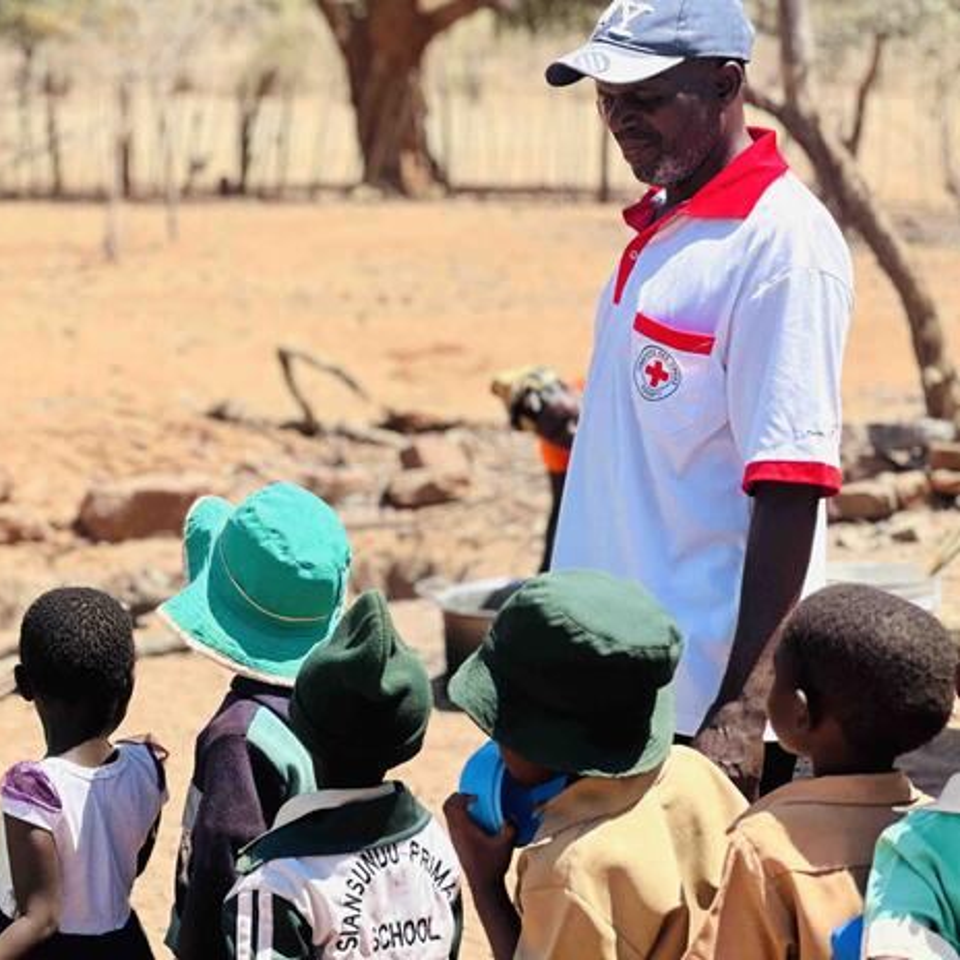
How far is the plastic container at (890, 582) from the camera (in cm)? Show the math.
Edge pixels: (828, 565), (941, 595)
True size ≈ 32.6 cm
Apparent size = √((941 - 828)² + (595 - 565)²) = 117 px
Focal length ≈ 4530 px
Distance = focal length · true size / apparent size = 4530 · 32.6 / 117 = 1262.2 cm
